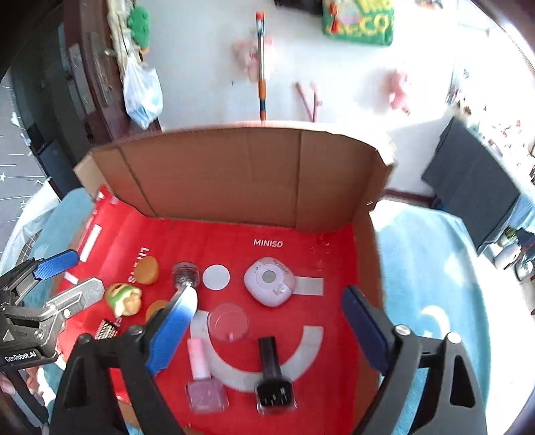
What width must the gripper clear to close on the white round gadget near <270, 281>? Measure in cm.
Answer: 4.9
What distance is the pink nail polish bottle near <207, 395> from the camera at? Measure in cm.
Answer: 13.1
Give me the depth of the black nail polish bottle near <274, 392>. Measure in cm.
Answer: 13.3
